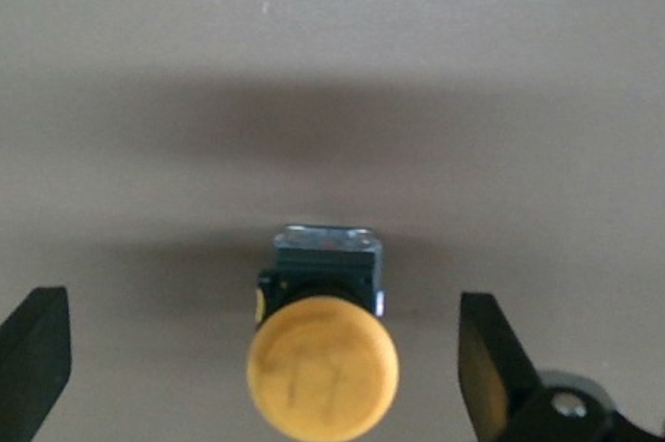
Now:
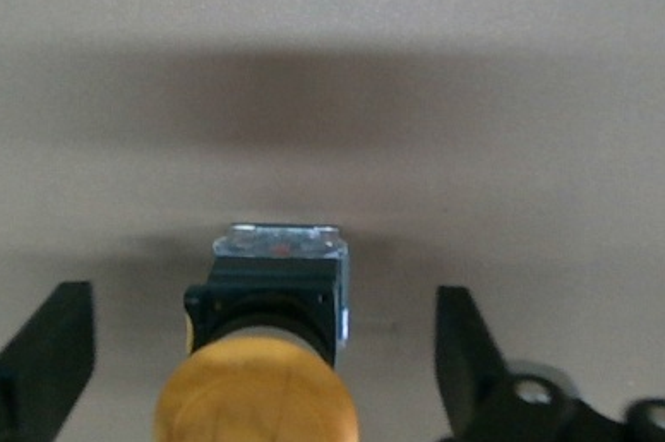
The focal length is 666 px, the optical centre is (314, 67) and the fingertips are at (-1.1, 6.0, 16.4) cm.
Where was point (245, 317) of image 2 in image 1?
[310, 289]
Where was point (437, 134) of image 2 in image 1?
[453, 156]
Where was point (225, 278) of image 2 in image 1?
[288, 264]
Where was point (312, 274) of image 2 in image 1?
[355, 263]
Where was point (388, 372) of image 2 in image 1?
[409, 348]
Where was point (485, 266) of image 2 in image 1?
[489, 264]
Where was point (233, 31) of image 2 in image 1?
[292, 69]
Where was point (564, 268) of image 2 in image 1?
[553, 267]
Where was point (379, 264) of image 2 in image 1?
[402, 261]
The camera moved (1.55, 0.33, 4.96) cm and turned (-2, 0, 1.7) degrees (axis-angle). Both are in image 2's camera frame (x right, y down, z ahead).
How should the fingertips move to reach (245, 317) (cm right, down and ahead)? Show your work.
Same point in image 1: (310, 289)
Lens distortion: small
With the camera's turn undone = (310, 289) rotated by (2, 0, -1.7) degrees = (316, 263)
Parallax in x = 316 - 245 = 71 px
Pixels from centre = 316 - 314 = 2 px
Depth = (focal length · move right - pixels from centre · move ahead) / parallax = (666 · 1.55 - 2 · 4.96) / 71 = (1032.3 - 9.92) / 71 = 1022.38 / 71 = 14.4 cm
Right of the camera = (x - centre x) · depth / focal length = (245 - 314) · 14.4 / 666 = -1.5 cm
Down from the camera = (y - centre y) · depth / focal length = (317 - 67) · 14.4 / 666 = 5.4 cm
Offset = (right, down, depth) - fingertips = (-1.5, 5.4, 14.4) - (-1.1, 6.0, 16.4) = (-0.4, -0.6, -2.0) cm
Would closing now pinch that exact spot? yes
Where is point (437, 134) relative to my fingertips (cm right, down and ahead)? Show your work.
Same point in image 1: (453, 156)
Lens distortion: small
With the camera's turn undone = (453, 156) rotated by (2, 0, -1.7) degrees = (455, 128)
Parallax in x = 455 - 437 = 18 px
Pixels from centre = 455 - 314 = 141 px
Depth = (focal length · move right - pixels from centre · move ahead) / parallax = (666 · 1.55 - 141 · 4.96) / 18 = (1032.3 - 699.36) / 18 = 332.94 / 18 = 18.5 cm
Right of the camera = (x - centre x) · depth / focal length = (437 - 314) · 18.5 / 666 = 3.4 cm
Down from the camera = (y - centre y) · depth / focal length = (134 - 67) · 18.5 / 666 = 1.9 cm
Offset = (right, down, depth) - fingertips = (3.4, 1.9, 18.5) - (-1.1, 6.0, 16.4) = (4.5, -4.1, 2.1) cm
Would closing now pinch that exact spot? no
